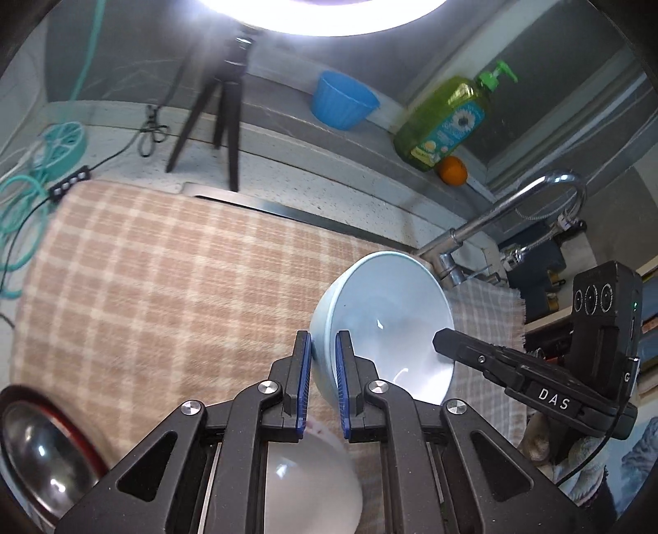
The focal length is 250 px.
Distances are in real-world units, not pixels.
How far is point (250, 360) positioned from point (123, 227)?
0.198m

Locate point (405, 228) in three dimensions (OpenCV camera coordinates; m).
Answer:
(0.161, -0.089, 0.484)

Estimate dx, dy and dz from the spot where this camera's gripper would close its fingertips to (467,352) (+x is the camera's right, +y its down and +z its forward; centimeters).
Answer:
(9.4, 1.8, 1.1)

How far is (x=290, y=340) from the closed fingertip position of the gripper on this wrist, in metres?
0.126

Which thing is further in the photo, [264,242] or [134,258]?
[264,242]

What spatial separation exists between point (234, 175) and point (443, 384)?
12.94 inches

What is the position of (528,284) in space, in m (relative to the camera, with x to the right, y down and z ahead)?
(0.547, 0.032, 0.517)

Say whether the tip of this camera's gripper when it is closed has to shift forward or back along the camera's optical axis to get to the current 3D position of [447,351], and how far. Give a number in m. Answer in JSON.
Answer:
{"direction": "forward", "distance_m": 0.024}

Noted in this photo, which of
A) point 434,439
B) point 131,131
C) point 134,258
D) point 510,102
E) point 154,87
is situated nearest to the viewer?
point 434,439

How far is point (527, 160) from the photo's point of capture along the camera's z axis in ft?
1.645

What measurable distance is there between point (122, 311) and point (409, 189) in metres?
0.498

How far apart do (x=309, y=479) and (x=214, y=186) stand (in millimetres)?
372

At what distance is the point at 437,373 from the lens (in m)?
0.153

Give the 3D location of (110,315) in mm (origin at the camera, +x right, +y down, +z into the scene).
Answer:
(-201, 40, 172)

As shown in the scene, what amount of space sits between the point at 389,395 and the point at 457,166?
20.66 inches

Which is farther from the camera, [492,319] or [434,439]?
[492,319]

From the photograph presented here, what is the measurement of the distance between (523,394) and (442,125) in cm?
40.9

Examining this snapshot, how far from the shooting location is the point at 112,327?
168 mm

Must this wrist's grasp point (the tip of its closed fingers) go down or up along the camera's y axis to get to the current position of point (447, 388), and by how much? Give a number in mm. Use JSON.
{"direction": "down", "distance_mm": 42}

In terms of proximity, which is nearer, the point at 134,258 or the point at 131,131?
the point at 134,258

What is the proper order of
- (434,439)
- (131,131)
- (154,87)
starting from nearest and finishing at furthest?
1. (434,439)
2. (154,87)
3. (131,131)

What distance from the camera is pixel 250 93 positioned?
31.5 cm

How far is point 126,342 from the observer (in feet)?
0.559

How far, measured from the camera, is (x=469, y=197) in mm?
541

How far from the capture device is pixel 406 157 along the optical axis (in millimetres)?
420

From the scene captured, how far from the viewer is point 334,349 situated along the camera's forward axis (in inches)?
4.36

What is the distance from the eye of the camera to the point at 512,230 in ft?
1.889
